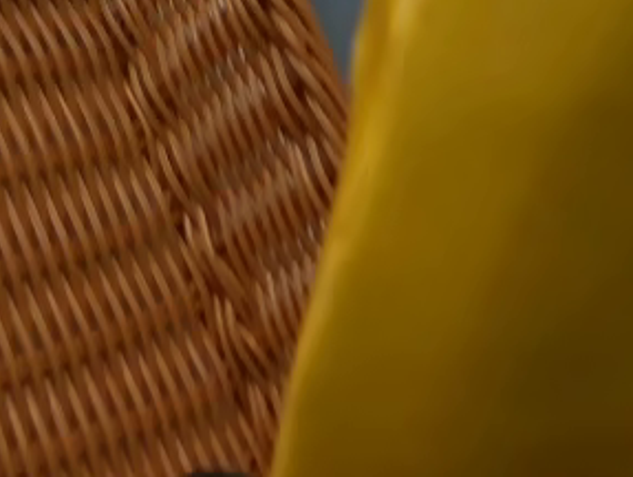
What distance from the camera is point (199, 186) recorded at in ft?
1.22

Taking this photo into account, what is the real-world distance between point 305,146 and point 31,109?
8.3 centimetres

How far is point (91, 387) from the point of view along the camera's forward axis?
1.170ft

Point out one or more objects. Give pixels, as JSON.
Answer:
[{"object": "yellow banana", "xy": [627, 87]}]

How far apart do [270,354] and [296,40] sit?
8.4 centimetres

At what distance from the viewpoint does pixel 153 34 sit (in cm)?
37.8

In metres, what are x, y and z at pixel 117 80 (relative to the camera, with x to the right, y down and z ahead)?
(-0.057, -0.045, 0.385)

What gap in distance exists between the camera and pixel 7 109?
1.212 ft

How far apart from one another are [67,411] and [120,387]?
0.59 inches

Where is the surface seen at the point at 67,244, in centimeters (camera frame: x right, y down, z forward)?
(-6.7, 0.1, 36.5)

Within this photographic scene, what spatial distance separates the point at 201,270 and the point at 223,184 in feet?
0.09

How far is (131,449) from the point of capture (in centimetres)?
35.4

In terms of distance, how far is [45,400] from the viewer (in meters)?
0.35

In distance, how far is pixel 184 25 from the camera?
0.37 meters

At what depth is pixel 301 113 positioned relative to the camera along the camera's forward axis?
339 mm
